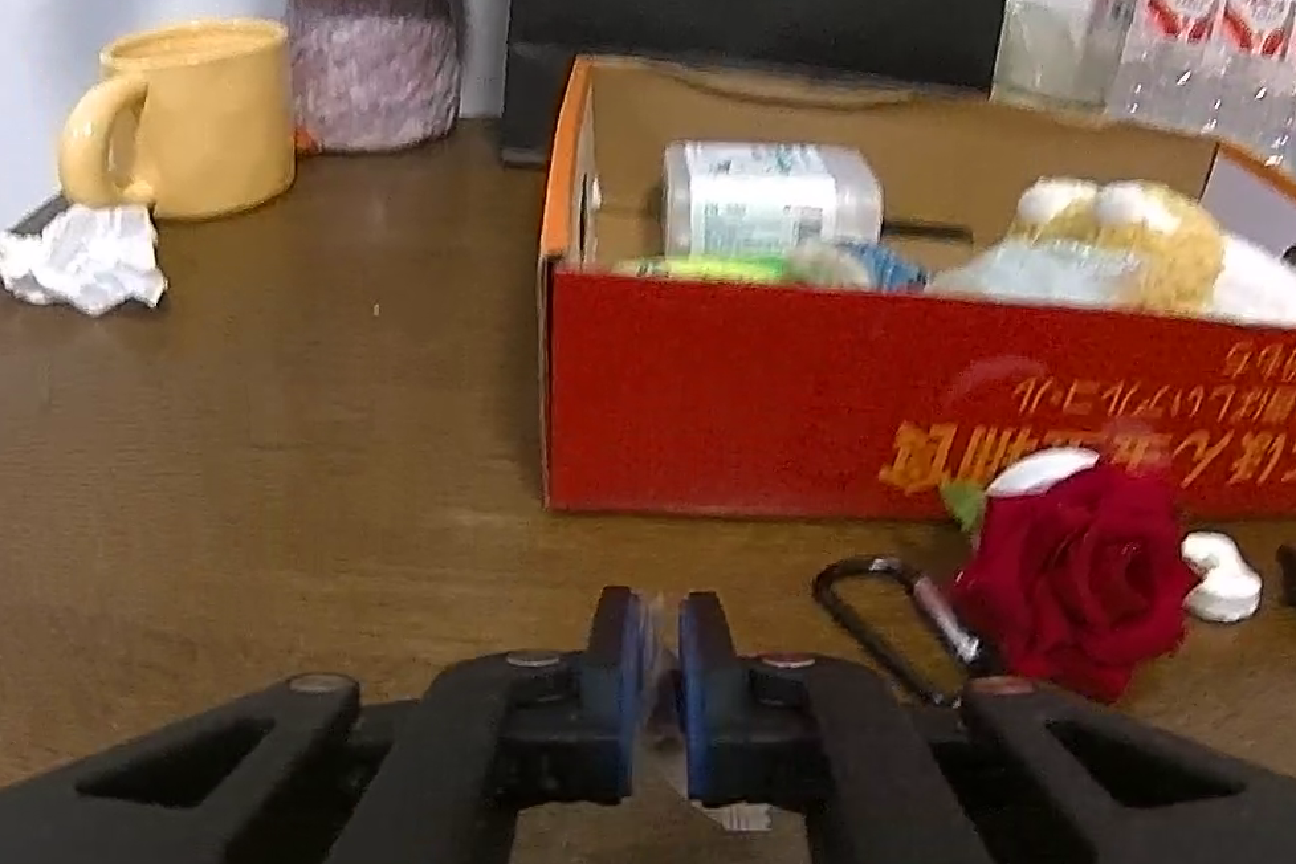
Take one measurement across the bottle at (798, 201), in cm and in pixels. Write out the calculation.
True span ~ 8.5 cm
Endpoints: (663, 198), (883, 203)
Span in pixels = sqrt((883 - 663)**2 + (203 - 198)**2) = 220 px
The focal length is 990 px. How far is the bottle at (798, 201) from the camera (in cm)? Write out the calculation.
Distance = focal length * true span / span in pixels = 990 * 8.5 / 220 = 38.2 cm
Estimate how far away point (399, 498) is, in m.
0.260
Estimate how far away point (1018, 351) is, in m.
0.233
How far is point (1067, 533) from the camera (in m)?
0.207
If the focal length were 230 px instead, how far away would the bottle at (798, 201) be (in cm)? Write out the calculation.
Distance = focal length * true span / span in pixels = 230 * 8.5 / 220 = 8.9 cm
